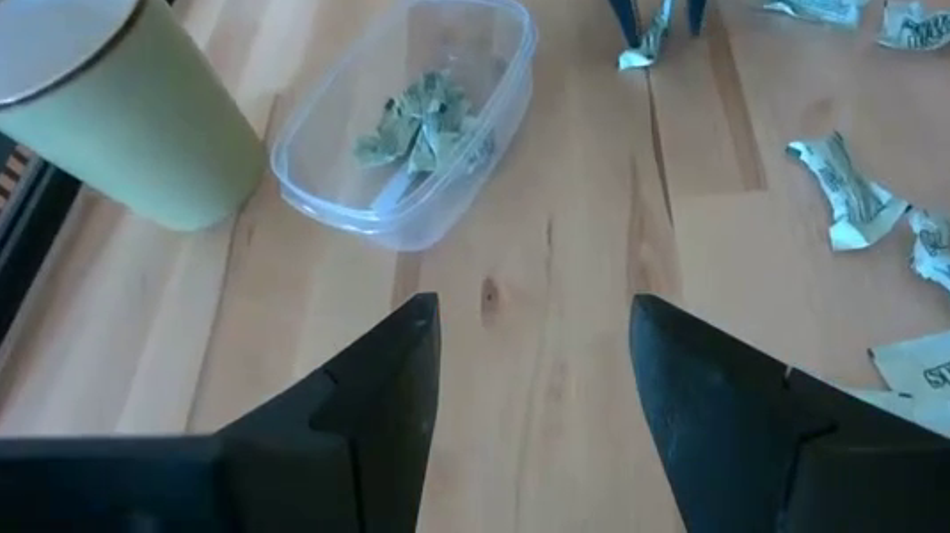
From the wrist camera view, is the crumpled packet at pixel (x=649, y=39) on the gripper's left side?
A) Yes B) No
B) No

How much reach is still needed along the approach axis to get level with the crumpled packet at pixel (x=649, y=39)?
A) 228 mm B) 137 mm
A) 228 mm

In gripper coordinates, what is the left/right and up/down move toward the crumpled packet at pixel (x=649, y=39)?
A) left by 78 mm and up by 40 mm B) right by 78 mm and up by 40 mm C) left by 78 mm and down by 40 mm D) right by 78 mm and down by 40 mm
B) right by 78 mm and up by 40 mm

